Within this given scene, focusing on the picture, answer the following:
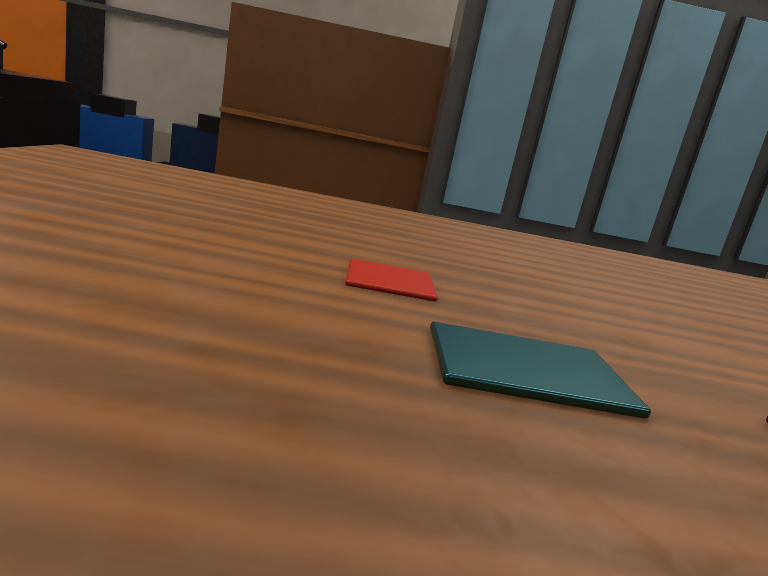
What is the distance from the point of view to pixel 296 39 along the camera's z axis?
4.375 metres

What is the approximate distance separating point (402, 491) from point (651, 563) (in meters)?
0.107

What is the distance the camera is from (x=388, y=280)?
0.532 metres

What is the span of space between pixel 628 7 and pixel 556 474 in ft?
14.982

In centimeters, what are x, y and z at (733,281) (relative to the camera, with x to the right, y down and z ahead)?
(64.7, -1.2, 99.3)

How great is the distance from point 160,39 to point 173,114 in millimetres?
789

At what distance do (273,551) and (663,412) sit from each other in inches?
11.55

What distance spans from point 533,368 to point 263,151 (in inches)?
180.05

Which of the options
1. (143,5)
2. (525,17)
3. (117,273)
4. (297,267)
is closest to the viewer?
(117,273)

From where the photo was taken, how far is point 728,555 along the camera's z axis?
0.237 m

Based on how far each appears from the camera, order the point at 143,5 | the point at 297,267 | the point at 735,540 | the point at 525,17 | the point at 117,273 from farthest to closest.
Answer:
the point at 143,5, the point at 525,17, the point at 297,267, the point at 117,273, the point at 735,540

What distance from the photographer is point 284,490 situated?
22.2 centimetres

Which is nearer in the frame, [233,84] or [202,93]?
[233,84]

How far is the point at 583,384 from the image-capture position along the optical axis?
370 millimetres

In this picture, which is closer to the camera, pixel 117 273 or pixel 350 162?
pixel 117 273

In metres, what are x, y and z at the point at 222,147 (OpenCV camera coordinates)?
(-1.390, -1.209, 4.619)

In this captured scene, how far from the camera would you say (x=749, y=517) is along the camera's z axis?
268 mm

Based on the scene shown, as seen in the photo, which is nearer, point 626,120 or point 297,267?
point 297,267

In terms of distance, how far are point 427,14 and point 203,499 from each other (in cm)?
646.2

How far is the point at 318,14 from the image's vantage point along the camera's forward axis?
586.0 centimetres

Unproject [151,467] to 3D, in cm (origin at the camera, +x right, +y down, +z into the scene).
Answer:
(-9.5, 7.4, 22.0)

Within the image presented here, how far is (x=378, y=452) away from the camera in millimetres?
261

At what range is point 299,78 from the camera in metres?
4.462
